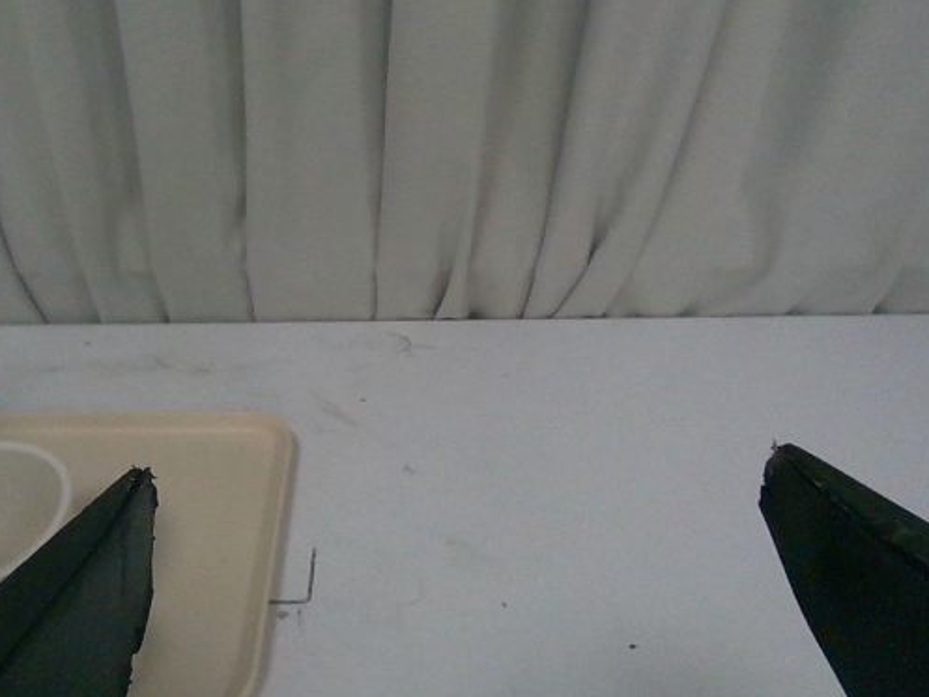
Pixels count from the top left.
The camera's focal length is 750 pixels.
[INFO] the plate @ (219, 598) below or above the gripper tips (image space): below
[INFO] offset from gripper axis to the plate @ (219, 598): left: 3.4 in and down: 10.2 in
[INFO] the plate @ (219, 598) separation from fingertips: 13.0 in
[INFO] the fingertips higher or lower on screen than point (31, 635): higher
